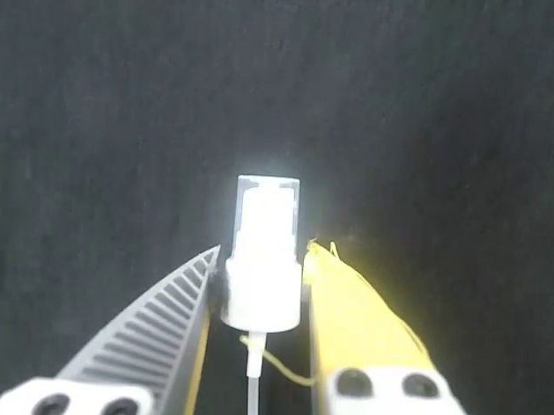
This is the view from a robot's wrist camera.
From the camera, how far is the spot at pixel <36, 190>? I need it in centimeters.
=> Its depth is about 11.5 cm.
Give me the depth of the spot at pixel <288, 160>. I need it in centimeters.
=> Its depth is about 12.2 cm.
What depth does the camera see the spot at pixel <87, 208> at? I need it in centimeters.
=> It's 11.7 cm away.
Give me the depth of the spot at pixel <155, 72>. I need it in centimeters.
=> Around 11.4 cm.
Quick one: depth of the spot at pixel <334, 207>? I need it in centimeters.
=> 12.4 cm or so.
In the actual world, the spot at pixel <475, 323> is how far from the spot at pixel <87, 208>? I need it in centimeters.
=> My estimate is 12.6 cm.
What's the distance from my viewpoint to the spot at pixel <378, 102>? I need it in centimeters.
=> Estimated at 12.2 cm.
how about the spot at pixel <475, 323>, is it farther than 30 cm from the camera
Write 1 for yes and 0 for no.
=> 0
